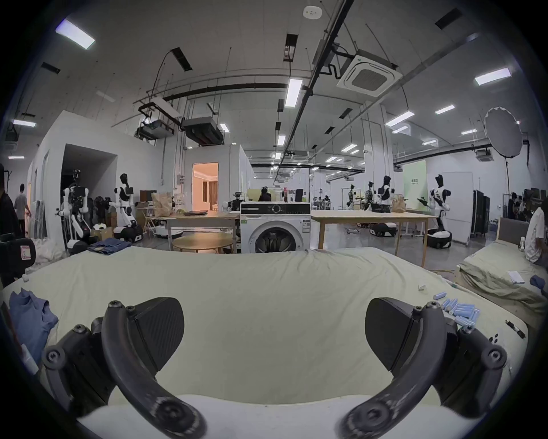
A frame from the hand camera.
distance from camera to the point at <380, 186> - 5.41 m
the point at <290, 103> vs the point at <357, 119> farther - the point at <357, 119>
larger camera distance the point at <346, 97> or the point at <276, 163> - the point at <276, 163>
